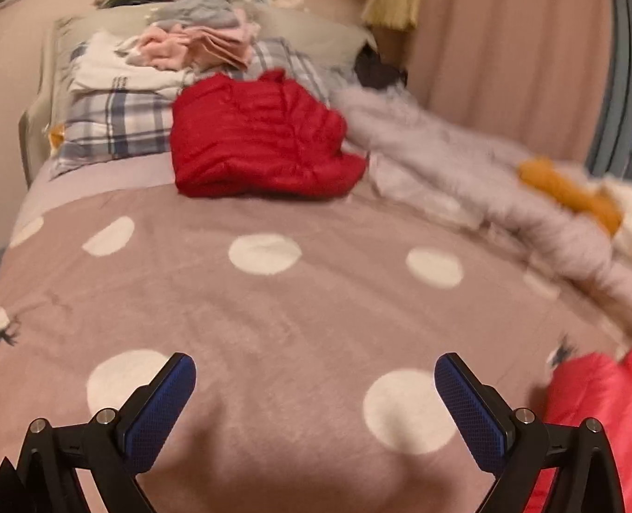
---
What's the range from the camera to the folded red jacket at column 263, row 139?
around 0.366 metres

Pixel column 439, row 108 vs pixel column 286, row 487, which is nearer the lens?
pixel column 286, row 487

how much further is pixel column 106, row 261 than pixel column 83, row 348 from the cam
around 0.075 metres

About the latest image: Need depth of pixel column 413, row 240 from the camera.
around 0.332 metres

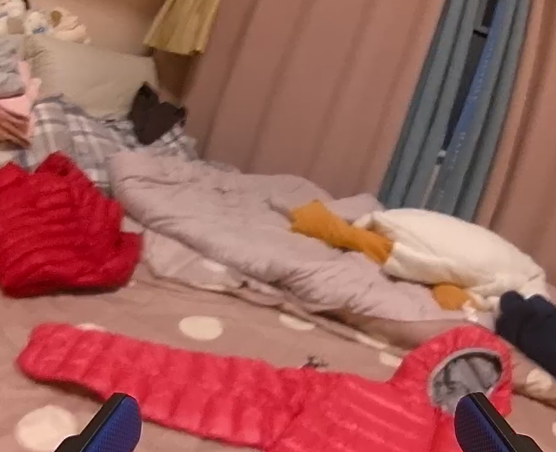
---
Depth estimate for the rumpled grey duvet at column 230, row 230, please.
around 0.871 metres

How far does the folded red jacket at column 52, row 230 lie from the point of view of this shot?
around 0.551 metres

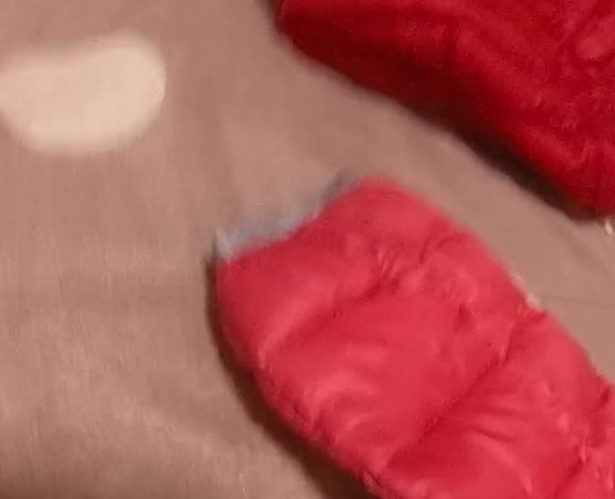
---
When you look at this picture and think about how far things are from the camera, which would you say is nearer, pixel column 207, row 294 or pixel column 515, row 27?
pixel column 207, row 294

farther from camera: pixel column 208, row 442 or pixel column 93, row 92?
pixel column 93, row 92

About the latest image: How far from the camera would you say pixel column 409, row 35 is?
around 0.252 metres

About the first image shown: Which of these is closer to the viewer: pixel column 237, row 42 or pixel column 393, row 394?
pixel column 393, row 394

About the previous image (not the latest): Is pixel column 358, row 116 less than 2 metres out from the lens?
yes

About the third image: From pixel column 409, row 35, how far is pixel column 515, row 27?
around 0.069 metres

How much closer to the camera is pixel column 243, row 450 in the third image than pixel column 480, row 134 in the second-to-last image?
1.122 metres

